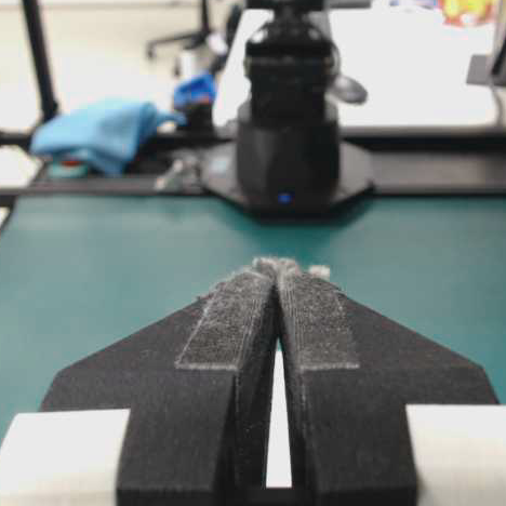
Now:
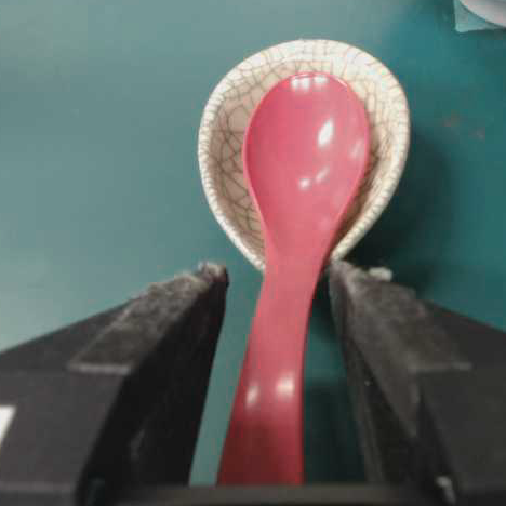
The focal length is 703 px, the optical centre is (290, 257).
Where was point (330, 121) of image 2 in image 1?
out of view
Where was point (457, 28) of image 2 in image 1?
out of view
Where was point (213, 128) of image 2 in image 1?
out of view
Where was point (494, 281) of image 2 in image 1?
out of view
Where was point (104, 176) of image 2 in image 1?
out of view
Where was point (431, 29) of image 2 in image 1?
out of view
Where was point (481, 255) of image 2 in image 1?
out of view
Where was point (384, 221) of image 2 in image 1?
out of view
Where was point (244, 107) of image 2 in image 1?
out of view
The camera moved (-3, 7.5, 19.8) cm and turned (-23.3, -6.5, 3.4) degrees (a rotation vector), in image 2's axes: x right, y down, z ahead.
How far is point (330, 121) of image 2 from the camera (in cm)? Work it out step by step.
Same point in image 1: out of view, so can't triangulate
Depth by eye ~ 21.4 cm
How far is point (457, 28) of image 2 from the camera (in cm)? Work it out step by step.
Same point in image 1: out of view, so can't triangulate
Depth by eye ~ 26.9 cm
